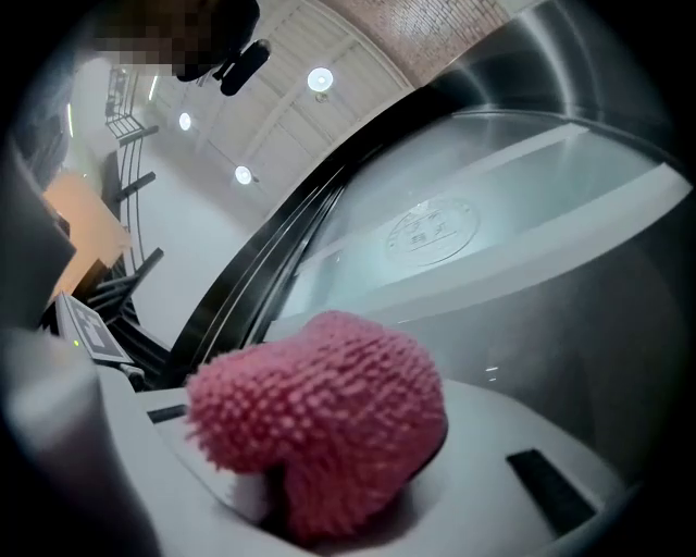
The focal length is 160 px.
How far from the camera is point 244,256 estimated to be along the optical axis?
1295mm

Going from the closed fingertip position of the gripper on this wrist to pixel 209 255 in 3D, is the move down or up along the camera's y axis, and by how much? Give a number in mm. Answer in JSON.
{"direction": "up", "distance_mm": 647}

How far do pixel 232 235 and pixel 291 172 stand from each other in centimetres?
254.7

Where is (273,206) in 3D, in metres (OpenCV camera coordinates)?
(-2.492, -2.423, 5.033)

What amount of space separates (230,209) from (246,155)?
5.781 feet

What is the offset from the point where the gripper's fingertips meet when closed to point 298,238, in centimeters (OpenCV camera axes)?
(-13.3, -16.5, 34.8)

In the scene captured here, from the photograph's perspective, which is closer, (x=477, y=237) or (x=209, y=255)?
(x=477, y=237)

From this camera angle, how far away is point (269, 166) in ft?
13.413

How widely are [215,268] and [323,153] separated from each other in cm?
400.5

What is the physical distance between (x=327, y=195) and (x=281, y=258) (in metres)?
0.418

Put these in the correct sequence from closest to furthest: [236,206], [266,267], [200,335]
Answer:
[266,267]
[200,335]
[236,206]

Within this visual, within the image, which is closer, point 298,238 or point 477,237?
point 477,237

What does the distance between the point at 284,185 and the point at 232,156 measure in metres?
2.090

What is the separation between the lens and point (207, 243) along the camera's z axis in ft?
11.739

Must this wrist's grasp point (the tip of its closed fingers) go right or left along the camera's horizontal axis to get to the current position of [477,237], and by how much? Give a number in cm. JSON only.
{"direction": "right", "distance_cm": 12.8}

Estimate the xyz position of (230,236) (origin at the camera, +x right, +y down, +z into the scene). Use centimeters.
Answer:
(-342.4, -120.3, 413.9)

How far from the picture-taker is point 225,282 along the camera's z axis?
1107 millimetres

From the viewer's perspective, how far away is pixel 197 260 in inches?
129.19

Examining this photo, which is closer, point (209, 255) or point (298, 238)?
point (298, 238)

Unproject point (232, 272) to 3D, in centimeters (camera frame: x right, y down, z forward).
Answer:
(-93.0, -4.2, 117.2)

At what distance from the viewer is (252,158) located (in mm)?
3909

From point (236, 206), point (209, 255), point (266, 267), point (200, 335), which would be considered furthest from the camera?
point (236, 206)

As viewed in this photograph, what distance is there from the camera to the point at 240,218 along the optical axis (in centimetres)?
453.8

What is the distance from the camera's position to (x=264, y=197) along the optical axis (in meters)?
4.814

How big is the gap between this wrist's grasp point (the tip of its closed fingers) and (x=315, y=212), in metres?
0.540

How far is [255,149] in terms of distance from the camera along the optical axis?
3.707 metres

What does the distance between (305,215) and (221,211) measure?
5424mm
